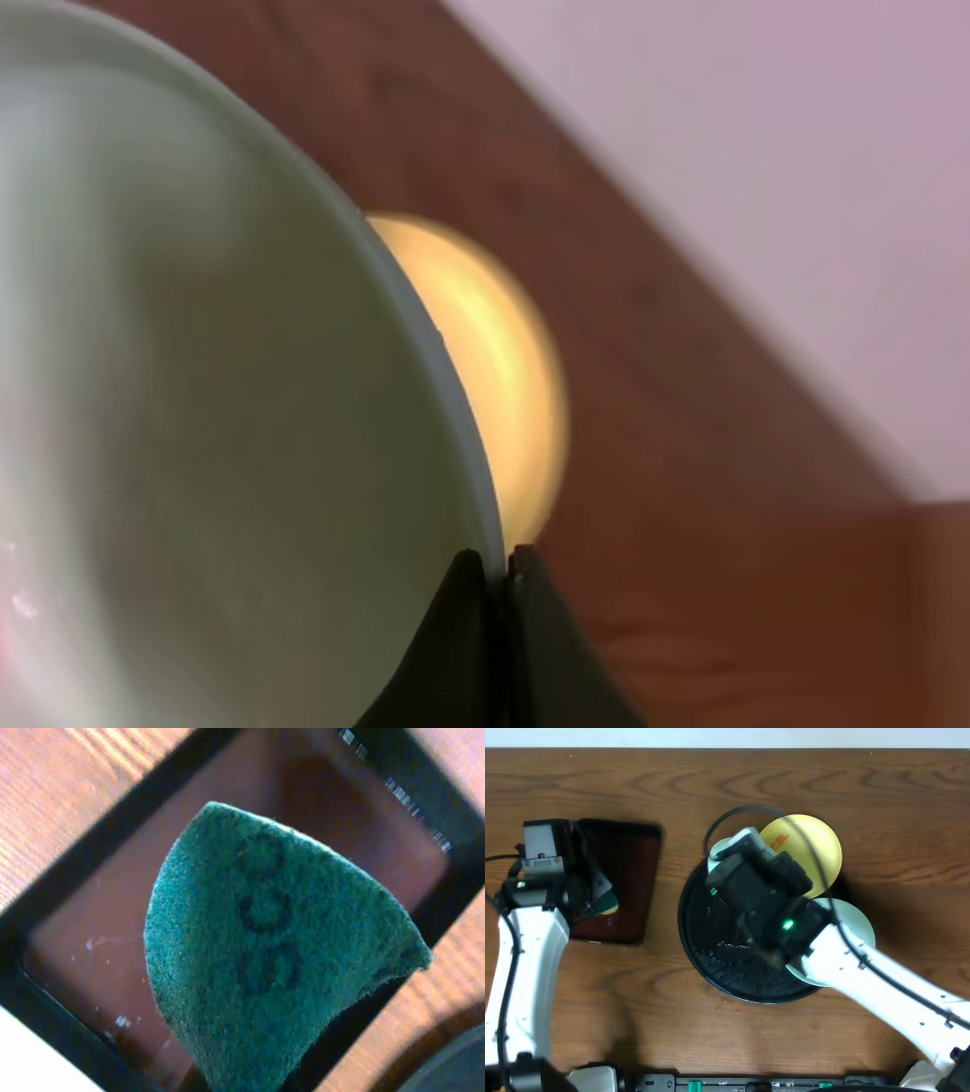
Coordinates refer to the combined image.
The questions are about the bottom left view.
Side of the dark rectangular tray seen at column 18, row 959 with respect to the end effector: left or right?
left
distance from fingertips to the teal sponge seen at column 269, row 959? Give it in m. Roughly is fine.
0.04
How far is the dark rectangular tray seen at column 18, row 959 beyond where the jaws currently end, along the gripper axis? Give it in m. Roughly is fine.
0.12
